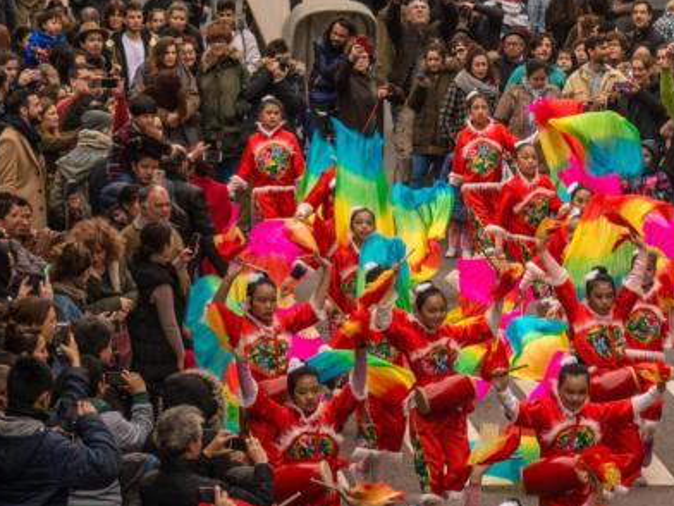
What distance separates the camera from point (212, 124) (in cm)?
2114

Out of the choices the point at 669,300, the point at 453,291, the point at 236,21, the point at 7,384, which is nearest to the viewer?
the point at 7,384

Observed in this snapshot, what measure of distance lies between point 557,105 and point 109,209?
4.73 m

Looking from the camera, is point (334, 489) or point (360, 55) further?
point (360, 55)

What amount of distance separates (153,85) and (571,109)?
3.12 metres

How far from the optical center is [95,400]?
12.1m

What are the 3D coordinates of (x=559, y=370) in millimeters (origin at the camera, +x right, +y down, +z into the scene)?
(1124, 595, 13457)

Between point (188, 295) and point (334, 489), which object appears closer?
point (334, 489)

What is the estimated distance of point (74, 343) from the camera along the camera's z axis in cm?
1229

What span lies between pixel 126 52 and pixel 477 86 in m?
2.94

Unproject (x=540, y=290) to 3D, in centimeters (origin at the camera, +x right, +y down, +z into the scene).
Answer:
(134, 24, 1754)

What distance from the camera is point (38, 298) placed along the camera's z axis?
1225 centimetres

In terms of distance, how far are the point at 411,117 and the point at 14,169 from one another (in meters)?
6.41

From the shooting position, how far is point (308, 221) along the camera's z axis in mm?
16779

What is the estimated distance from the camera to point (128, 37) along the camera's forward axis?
73.8 feet

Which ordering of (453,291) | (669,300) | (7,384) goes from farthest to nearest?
(453,291)
(669,300)
(7,384)

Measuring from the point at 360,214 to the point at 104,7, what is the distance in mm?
10770

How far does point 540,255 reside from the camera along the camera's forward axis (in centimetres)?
1604

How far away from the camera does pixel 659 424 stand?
692 inches

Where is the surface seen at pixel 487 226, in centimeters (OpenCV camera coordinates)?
(103, -18, 1837)

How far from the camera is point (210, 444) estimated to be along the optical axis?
37.1 feet

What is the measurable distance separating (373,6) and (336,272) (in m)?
15.0

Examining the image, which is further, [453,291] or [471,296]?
[453,291]
